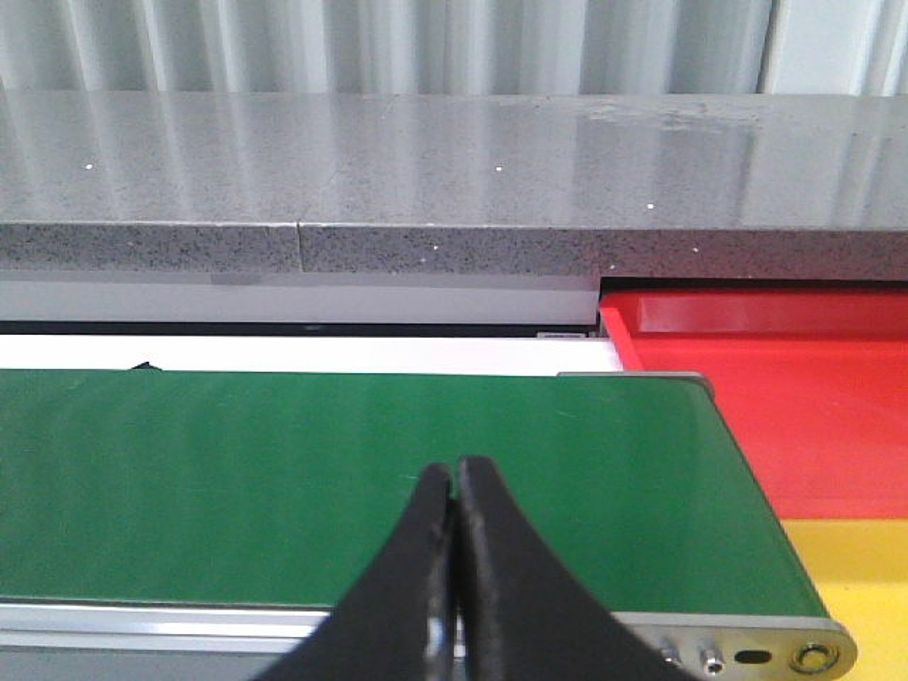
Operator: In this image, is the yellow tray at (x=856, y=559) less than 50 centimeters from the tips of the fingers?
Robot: Yes.
